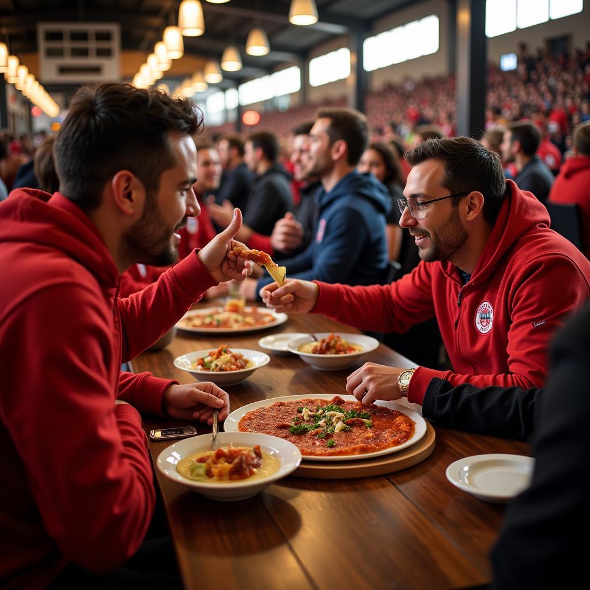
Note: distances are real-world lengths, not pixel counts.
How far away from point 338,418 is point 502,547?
0.85m

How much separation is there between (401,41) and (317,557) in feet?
52.0

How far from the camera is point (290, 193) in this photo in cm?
567

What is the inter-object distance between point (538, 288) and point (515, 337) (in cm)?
15

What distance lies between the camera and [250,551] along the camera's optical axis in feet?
3.70

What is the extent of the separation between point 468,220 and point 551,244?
1.03ft

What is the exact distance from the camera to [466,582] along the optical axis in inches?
40.2

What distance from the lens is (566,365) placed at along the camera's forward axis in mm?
767

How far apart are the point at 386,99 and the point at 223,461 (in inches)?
590

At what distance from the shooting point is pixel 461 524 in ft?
3.93

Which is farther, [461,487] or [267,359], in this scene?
[267,359]

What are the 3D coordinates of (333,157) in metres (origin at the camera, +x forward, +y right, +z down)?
(3.86, 0.24, -0.86)

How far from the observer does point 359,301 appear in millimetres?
2631

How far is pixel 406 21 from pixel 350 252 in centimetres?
1305

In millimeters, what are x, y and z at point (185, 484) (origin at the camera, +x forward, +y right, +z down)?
(1248, -219, 381)

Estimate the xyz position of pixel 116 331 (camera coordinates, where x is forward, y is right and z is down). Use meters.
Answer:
(1.62, -0.47, 0.09)

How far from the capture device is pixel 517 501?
0.82 metres

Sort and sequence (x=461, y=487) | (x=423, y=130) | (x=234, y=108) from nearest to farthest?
(x=461, y=487) → (x=423, y=130) → (x=234, y=108)

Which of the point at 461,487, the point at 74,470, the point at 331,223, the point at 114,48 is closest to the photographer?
the point at 74,470

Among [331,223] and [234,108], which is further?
[234,108]

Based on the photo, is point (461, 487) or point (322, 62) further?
point (322, 62)

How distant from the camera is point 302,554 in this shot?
1.11m

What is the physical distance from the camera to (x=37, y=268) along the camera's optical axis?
1.14 m
